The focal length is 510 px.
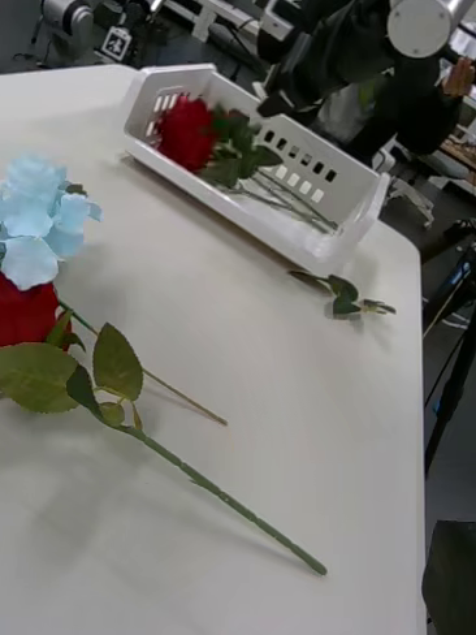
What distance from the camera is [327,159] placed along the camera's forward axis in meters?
0.850

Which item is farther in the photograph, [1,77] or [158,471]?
[1,77]

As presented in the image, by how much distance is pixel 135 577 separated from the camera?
1.015 ft

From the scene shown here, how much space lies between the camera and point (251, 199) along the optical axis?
0.783m

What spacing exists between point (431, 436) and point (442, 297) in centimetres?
62.5

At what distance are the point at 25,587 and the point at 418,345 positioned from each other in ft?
1.880

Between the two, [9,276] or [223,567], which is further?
[223,567]

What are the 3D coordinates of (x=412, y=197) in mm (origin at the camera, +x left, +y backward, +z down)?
(-1387, -4088, -962)

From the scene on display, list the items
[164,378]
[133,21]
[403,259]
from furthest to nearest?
1. [133,21]
2. [403,259]
3. [164,378]

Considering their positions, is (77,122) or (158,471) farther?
(77,122)

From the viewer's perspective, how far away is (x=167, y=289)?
1.742 feet

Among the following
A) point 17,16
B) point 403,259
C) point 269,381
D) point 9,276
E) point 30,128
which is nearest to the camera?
point 9,276

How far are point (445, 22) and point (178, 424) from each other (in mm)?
459

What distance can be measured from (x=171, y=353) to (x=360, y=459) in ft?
0.657

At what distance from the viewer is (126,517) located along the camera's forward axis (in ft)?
1.093

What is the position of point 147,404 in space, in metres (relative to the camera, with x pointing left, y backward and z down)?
(0.072, -0.409, 0.069)

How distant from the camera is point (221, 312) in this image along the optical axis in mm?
546

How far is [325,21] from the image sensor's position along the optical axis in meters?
0.599

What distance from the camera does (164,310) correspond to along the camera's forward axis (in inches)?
19.86

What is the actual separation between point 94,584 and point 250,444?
0.563 ft

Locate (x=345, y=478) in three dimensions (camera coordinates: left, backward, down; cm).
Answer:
(-9.2, -45.8, 13.9)

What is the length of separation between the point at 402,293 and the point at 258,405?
0.440 m

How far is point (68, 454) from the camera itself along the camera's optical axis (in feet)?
1.127
